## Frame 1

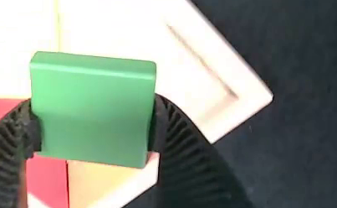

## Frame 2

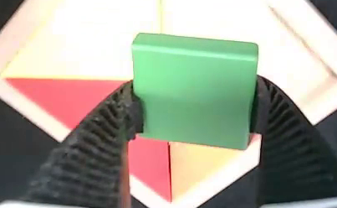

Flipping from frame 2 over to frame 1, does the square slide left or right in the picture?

left

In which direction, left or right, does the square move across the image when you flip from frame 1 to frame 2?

right

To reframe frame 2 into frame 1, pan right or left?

right

